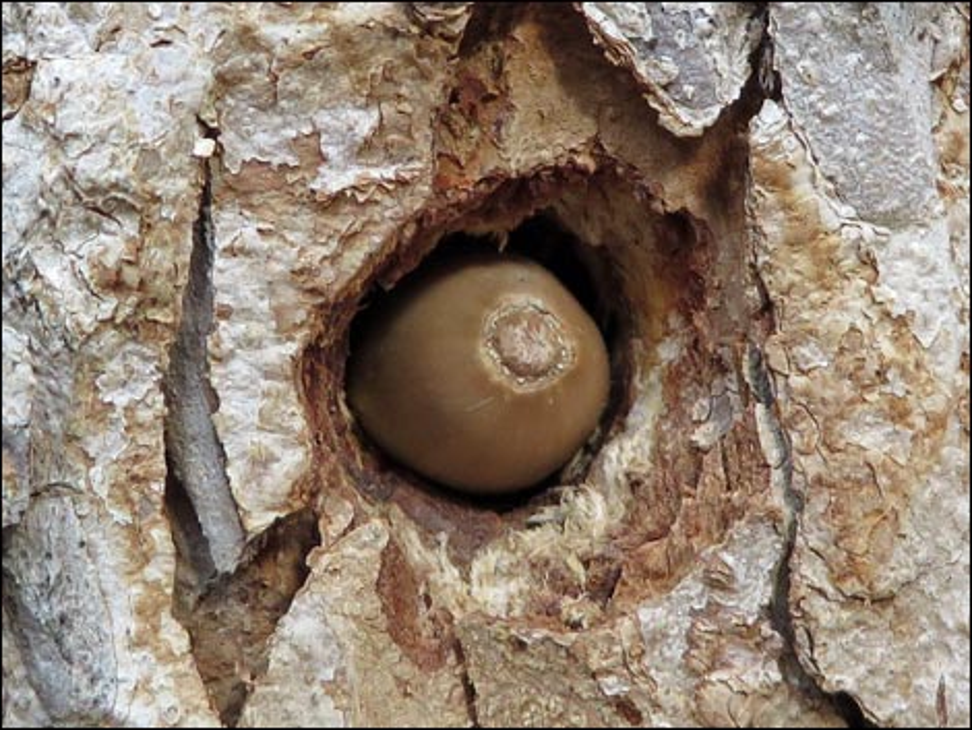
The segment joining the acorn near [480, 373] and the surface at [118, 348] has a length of 25 mm.
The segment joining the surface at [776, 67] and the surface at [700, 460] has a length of 24 mm.
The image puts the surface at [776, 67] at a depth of 140 mm.
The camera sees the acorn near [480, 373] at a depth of 148 mm.
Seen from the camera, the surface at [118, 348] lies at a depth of 133 mm.
